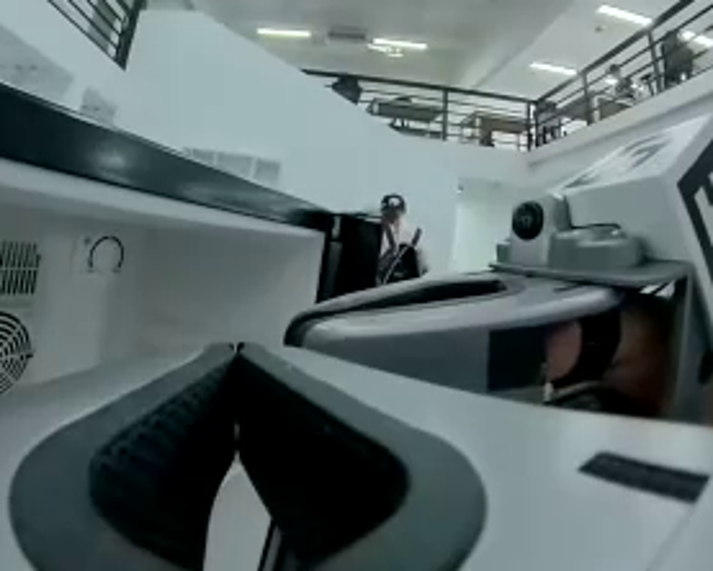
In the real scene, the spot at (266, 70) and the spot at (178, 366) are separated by 4.28 meters, point to point.
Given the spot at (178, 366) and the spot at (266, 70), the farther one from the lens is the spot at (266, 70).
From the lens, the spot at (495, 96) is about 5.51 meters away.
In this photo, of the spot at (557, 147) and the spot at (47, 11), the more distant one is the spot at (557, 147).
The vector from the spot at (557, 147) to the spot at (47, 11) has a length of 5.99 meters.
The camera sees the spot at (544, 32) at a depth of 5.22 meters.
